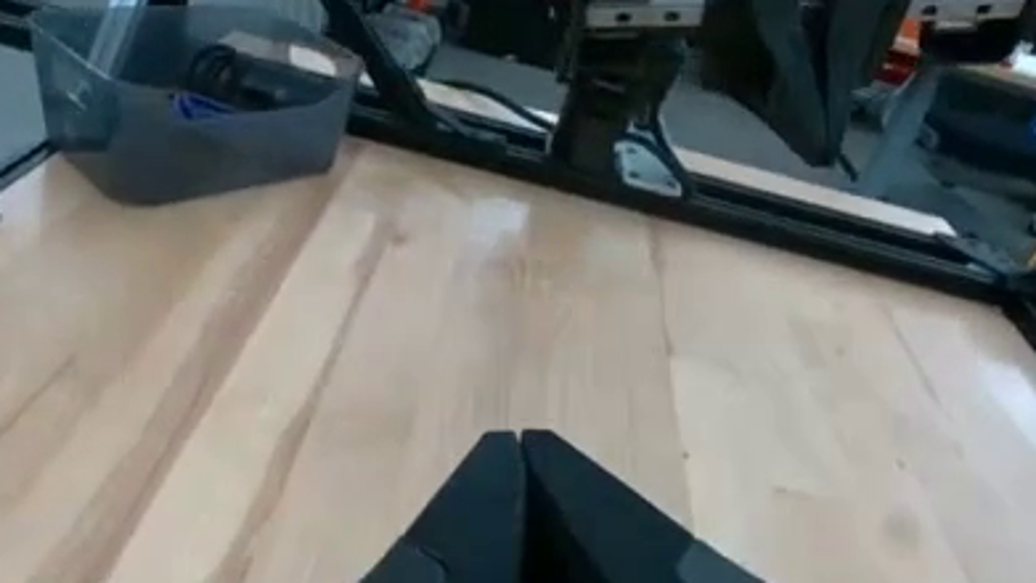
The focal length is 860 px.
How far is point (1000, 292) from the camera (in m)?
0.680
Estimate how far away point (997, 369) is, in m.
0.593
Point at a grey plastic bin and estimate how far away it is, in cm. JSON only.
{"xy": [157, 155], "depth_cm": 51.8}
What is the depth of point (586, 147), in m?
0.682
